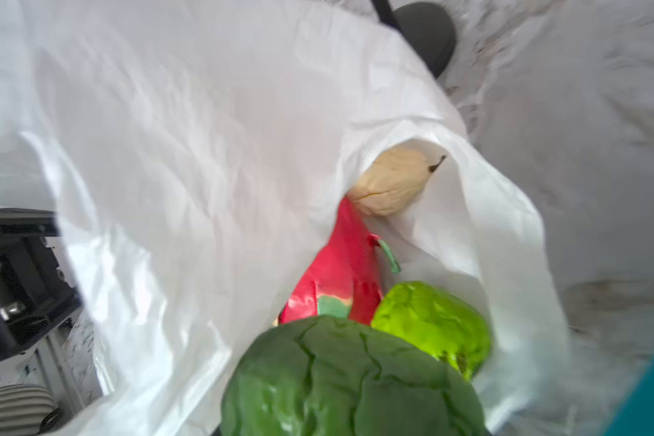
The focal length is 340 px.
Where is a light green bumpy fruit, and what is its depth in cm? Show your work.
Location: (432, 325)
Edge pixels: (385, 295), (488, 354)
Span in pixels = √((488 − 385)² + (354 − 295)²) = 119 px
Actual span ≈ 7.0 cm
Depth = focal length × actual span / span in pixels = 340 × 7.0 / 119 = 20.0 cm
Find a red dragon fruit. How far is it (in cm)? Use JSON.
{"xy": [339, 273], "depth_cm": 22.7}
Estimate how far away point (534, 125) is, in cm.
27.8
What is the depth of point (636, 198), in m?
0.227
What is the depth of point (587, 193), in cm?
24.2
